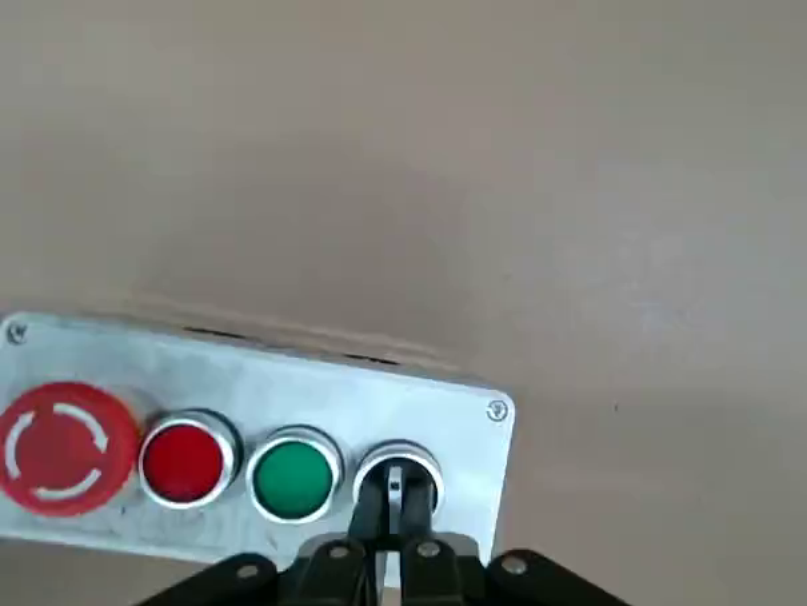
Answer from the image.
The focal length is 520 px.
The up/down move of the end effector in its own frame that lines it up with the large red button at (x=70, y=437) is 2.3 centimetres up.
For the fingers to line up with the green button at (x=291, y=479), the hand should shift 3.3 centimetres left.
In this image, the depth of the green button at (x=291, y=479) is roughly 15.6 centimetres.
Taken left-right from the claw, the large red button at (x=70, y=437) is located 9.3 centimetres left.
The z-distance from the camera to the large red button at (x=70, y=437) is 14.5 centimetres.
